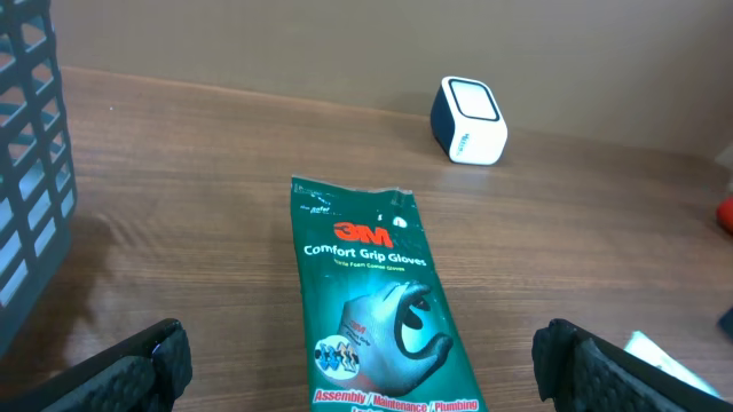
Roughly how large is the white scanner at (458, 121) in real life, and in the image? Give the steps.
Actual size ≈ 11.1 cm
Edges: (431, 121), (504, 121)
Size in pixels = 504 - 431 = 73 px
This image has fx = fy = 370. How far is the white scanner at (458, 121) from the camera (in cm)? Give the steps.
Depth = focal length · actual size / size in pixels = 370 · 11.1 / 73 = 56.3 cm
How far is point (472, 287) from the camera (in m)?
0.357
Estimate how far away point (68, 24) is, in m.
0.484
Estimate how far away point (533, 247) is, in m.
0.432
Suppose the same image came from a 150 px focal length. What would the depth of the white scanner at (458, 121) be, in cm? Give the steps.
Depth = focal length · actual size / size in pixels = 150 · 11.1 / 73 = 22.8 cm
